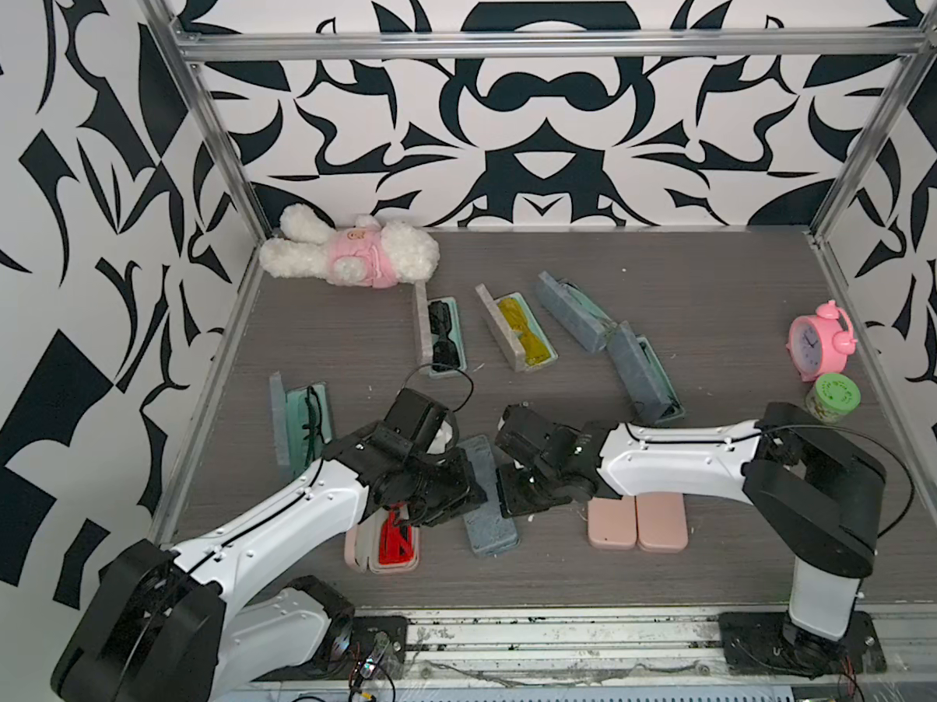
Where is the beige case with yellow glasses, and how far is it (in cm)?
(519, 333), 105.0 cm
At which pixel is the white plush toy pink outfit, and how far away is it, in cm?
(380, 256), 106.9 cm
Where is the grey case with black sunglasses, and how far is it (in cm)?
(440, 346), 103.0 cm
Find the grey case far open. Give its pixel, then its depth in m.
(594, 328), 0.981 m
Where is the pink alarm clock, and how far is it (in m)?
(819, 344), 0.944 m
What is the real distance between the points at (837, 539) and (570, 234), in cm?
88.1
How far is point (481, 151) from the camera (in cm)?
113.1
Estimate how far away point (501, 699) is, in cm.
71.8
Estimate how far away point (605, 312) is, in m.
1.080
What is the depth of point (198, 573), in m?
0.439
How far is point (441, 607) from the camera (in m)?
0.786
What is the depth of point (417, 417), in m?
0.675
